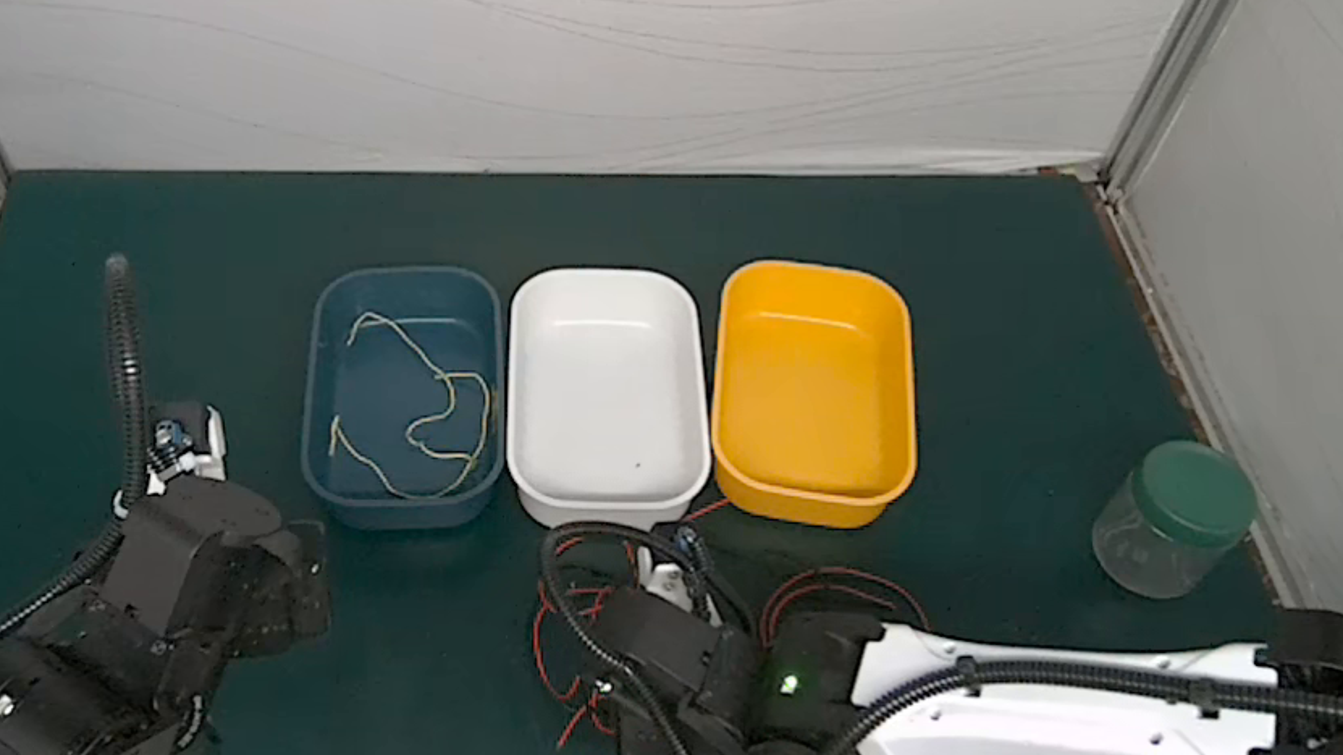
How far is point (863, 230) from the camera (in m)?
1.205
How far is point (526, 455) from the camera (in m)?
1.023
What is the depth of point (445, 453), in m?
0.979
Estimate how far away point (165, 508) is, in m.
0.541
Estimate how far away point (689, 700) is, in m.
0.626
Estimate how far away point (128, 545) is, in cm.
53.3
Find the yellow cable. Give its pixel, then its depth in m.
(446, 377), 1.067 m
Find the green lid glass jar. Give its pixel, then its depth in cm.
(1154, 535), 88.1 cm
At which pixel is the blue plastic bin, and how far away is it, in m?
(401, 387), 1.066 m
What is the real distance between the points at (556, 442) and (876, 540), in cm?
27.6
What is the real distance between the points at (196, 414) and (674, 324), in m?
0.536
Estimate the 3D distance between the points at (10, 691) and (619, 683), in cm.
29.7
